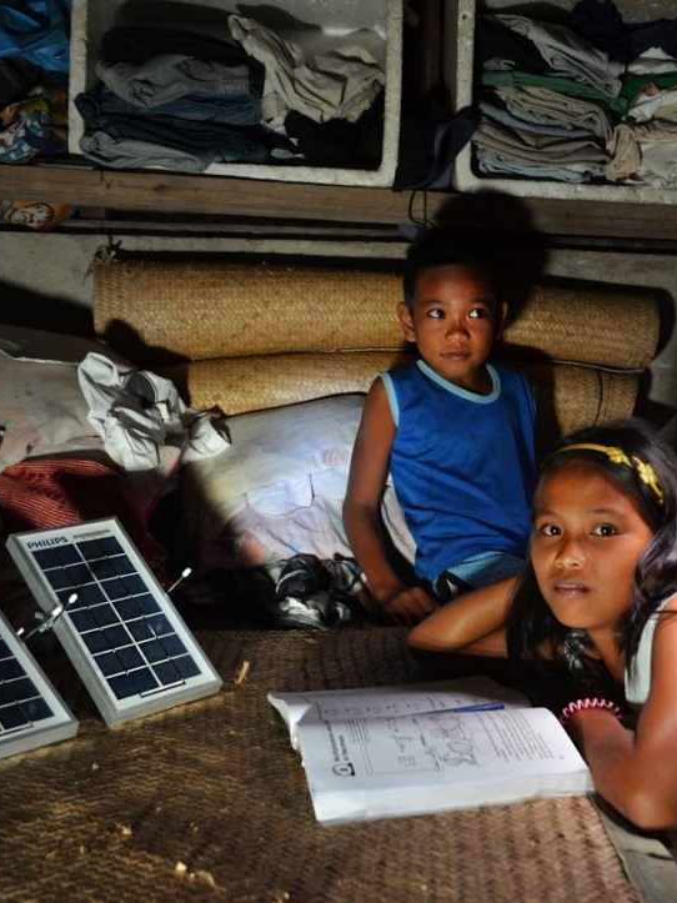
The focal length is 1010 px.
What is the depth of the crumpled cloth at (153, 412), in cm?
234.0
